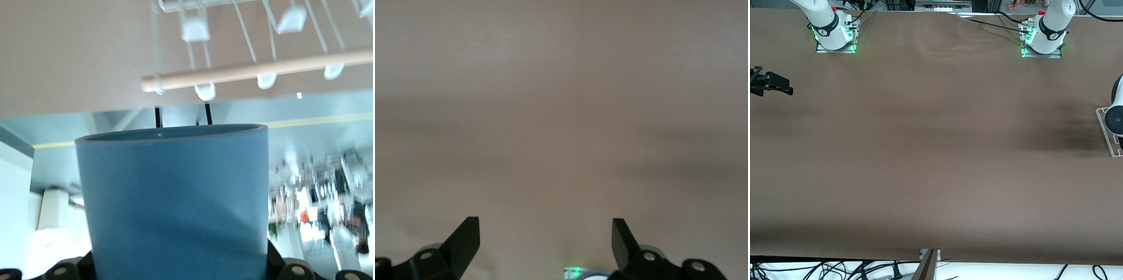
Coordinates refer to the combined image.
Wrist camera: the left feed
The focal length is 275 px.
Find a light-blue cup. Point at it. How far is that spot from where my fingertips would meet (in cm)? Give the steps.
Where the fingertips would meet: at (189, 234), depth ≈ 16.4 cm
Light-blue cup: at (173, 206), depth ≈ 8.2 cm
Forward = object depth - fingertip depth = 8.2 - 16.4 = -8.2 cm
Right of the fingertips ≈ 0.0 cm
Down from the fingertips ≈ -4.0 cm
Straight-line distance = √(forward² + right² + down²) = √((-8.2)² + 0.0² + (-4.0)²) = 9.1 cm
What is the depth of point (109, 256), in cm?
9.2
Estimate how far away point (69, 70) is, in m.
0.476
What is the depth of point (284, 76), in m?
0.599
